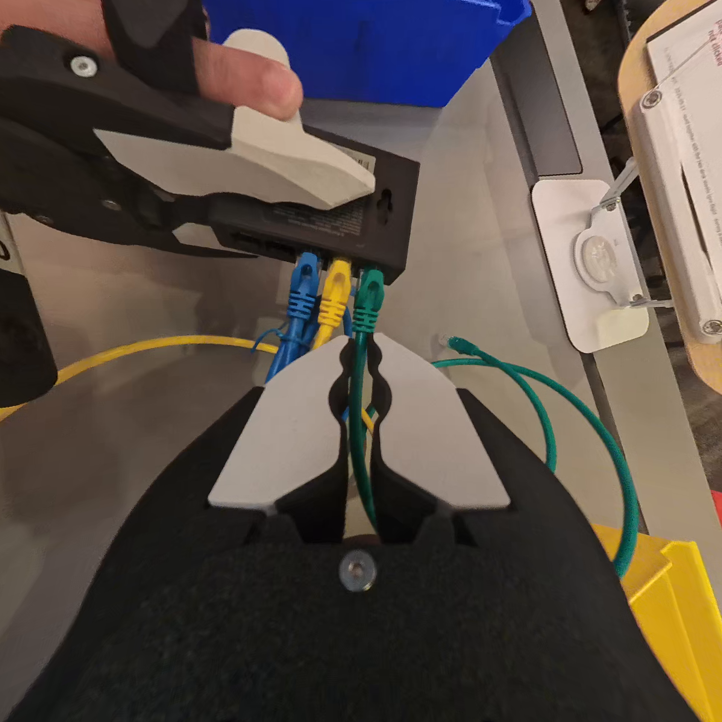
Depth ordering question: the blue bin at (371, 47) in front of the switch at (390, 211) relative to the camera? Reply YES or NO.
NO.
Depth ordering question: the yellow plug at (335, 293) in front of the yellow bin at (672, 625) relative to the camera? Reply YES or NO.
YES.
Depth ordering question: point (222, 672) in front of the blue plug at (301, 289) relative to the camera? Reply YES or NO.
YES.
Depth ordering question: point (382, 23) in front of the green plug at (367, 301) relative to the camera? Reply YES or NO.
NO.
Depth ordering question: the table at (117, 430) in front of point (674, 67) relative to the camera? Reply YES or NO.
YES.
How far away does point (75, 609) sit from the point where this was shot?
7.5 inches.
